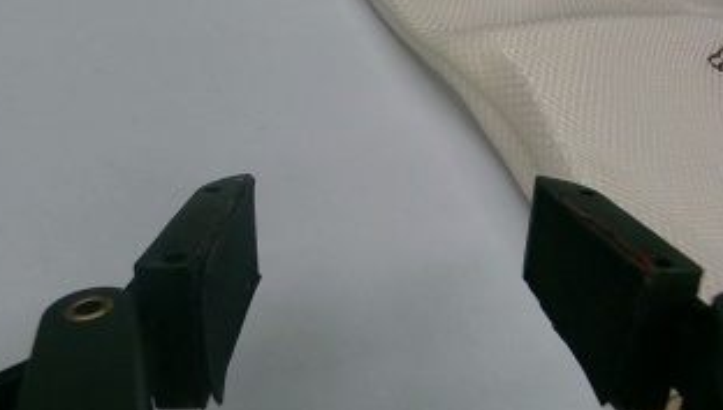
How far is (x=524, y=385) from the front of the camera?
6.39 inches

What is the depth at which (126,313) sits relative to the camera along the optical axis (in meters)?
0.07

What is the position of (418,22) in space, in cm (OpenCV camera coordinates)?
(3.2, -10.3, 27.9)

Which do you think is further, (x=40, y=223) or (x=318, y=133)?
(x=318, y=133)

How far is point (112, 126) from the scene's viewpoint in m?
0.20

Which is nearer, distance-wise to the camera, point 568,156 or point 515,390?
point 515,390

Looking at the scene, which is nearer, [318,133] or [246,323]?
[246,323]

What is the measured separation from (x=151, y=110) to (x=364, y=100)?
0.10 m

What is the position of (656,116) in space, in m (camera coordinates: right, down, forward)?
(0.146, -0.044, 0.251)

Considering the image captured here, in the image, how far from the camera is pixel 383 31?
0.28 m

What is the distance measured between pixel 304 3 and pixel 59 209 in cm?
18.1

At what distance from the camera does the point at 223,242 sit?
0.263ft

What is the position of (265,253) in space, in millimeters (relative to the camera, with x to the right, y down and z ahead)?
(-34, 17, 177)

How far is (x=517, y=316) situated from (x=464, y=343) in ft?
0.08

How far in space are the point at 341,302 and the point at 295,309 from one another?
0.052 feet

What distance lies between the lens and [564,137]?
0.737ft

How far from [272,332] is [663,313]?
4.51 inches

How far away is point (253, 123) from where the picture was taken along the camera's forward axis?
0.713 feet

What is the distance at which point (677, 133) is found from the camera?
24.9 cm

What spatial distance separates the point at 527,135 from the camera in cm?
21.7

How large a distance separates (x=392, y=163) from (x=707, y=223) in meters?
0.14
